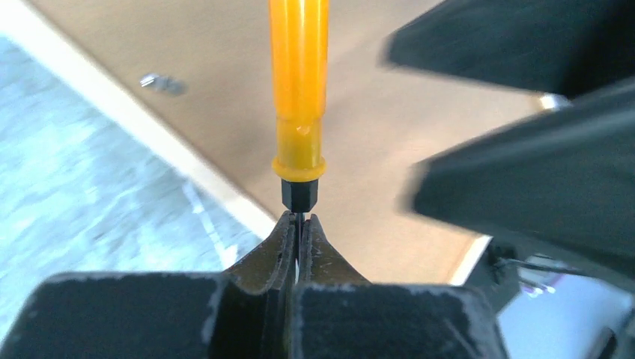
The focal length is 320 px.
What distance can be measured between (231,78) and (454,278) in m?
0.294

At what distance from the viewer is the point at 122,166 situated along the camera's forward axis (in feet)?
0.635

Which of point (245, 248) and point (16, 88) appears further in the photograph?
point (245, 248)

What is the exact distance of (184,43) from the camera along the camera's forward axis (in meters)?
0.193

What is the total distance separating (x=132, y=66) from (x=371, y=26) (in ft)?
0.573

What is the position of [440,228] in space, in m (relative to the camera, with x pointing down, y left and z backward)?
(0.048, -0.127, -0.330)

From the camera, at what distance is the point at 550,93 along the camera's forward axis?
0.136 meters

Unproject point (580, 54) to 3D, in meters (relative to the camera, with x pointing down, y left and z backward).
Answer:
(-0.050, -0.103, -0.124)

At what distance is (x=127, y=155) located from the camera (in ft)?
0.637

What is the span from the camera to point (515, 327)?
1.437ft

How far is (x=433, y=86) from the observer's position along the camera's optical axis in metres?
0.299

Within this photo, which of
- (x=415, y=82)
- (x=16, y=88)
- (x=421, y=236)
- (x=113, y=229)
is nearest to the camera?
(x=16, y=88)

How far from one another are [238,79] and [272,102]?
0.088ft

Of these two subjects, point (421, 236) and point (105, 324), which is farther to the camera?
point (421, 236)

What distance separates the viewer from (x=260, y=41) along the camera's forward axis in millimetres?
214

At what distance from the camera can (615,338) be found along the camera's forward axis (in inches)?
23.75

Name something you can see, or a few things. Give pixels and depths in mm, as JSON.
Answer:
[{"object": "screwdriver", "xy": [299, 90], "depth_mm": 92}]

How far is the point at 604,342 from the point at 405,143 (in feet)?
2.066
